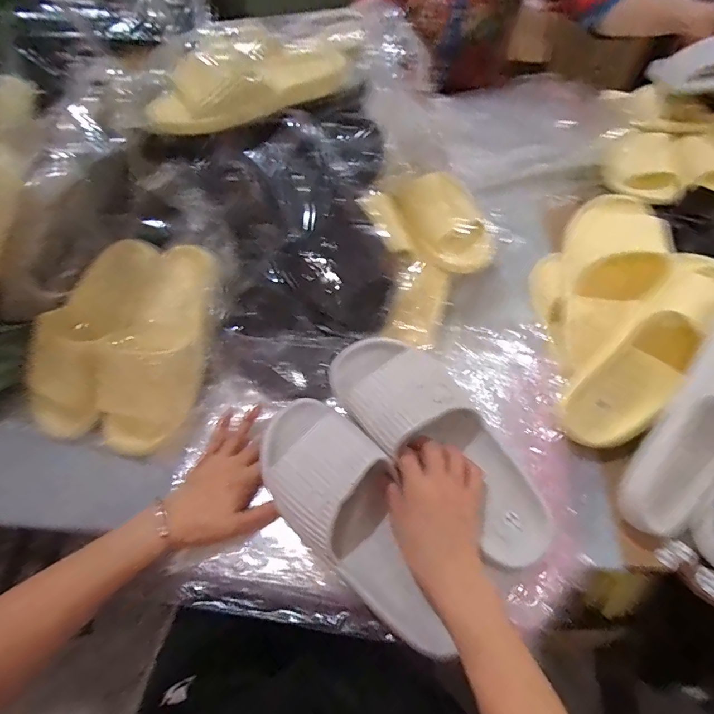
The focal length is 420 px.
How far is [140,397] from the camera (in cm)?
47.2

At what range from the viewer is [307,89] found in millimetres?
509

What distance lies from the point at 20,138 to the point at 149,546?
1.555 ft

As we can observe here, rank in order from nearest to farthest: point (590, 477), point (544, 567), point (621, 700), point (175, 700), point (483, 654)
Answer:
point (483, 654), point (544, 567), point (590, 477), point (175, 700), point (621, 700)

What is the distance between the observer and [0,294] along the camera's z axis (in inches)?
20.18

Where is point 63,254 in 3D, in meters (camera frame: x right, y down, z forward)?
(-0.356, -0.124, 0.505)

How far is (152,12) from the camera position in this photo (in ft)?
1.937

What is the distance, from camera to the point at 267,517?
430 millimetres

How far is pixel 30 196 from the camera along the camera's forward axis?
0.407 meters

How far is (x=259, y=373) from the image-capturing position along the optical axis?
19.00 inches

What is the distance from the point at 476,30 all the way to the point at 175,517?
1239mm

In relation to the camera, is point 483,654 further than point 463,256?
No

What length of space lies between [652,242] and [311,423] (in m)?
0.473

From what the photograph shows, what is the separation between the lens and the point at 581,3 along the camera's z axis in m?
0.911

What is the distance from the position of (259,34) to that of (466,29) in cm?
75.9

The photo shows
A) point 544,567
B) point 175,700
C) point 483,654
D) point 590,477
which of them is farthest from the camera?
point 175,700

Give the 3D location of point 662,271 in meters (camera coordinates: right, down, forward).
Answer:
(0.338, -0.095, 0.462)

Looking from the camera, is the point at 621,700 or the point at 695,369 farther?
the point at 621,700

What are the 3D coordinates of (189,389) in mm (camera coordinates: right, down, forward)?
(-193, 37, 483)

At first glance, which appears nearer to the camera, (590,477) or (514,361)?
(590,477)

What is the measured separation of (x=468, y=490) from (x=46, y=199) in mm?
501

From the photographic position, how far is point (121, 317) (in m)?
0.508

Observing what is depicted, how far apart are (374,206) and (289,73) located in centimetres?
18.6
